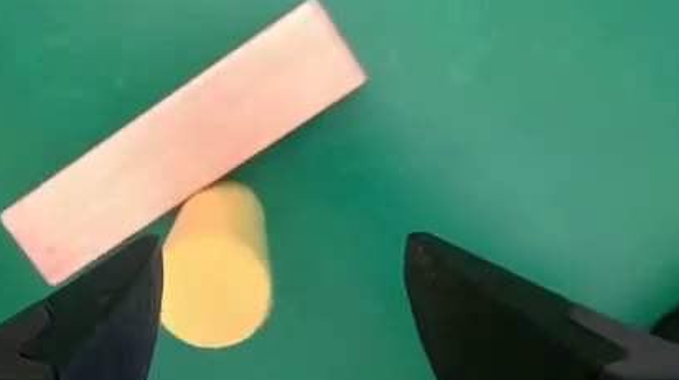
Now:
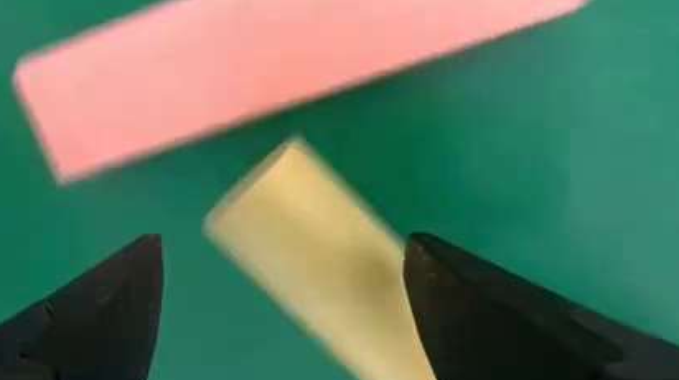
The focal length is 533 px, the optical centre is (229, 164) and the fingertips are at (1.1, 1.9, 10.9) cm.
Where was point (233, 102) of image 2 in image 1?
[160, 201]
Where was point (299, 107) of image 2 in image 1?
[212, 187]
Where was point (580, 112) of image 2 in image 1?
[393, 148]
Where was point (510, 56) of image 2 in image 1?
[334, 122]
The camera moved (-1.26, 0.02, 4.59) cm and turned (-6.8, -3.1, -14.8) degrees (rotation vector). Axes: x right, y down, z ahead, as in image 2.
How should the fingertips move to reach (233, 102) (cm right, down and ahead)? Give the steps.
In image 1: (160, 201)
Lens distortion: small
With the camera's turn undone = (160, 201) rotated by (6.8, 3.1, 14.8) degrees = (190, 123)
Disparity in x = 190 - 233 = -43 px
Pixels from centre = 190 - 229 = -39 px
Depth = (focal length * move right - pixels from centre * move ahead) / disparity = (533 * (-1.26) - (-39) * 4.59) / (-43) = (-671.58 - (-179.01)) / (-43) = -492.57 / (-43) = 11.5 cm
Right of the camera = (x - centre x) * depth / focal length = (233 - 229) * 11.5 / 533 = 0.1 cm
Down from the camera = (y - centre y) * depth / focal length = (102 - 164) * 11.5 / 533 = -1.3 cm
From the fingertips = (right, down, depth) - fingertips = (0.1, -1.3, 11.5) - (1.1, 1.9, 10.9) = (-1.0, -3.2, 0.6) cm
Would closing now pinch that exact spot? no
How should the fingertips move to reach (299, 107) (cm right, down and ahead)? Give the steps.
In image 1: (212, 187)
Lens distortion: small
With the camera's turn undone = (212, 187) rotated by (6.8, 3.1, 14.8) degrees = (243, 123)
Disparity in x = 243 - 299 = -56 px
Pixels from centre = 243 - 229 = 14 px
Depth = (focal length * move right - pixels from centre * move ahead) / disparity = (533 * (-1.26) - 14 * 4.59) / (-56) = (-671.58 - 64.26) / (-56) = -735.84 / (-56) = 13.1 cm
Right of the camera = (x - centre x) * depth / focal length = (299 - 229) * 13.1 / 533 = 1.7 cm
Down from the camera = (y - centre y) * depth / focal length = (107 - 164) * 13.1 / 533 = -1.4 cm
From the fingertips = (right, down, depth) - fingertips = (1.7, -1.4, 13.1) - (1.1, 1.9, 10.9) = (0.6, -3.3, 2.2) cm
Would closing now pinch that exact spot? no
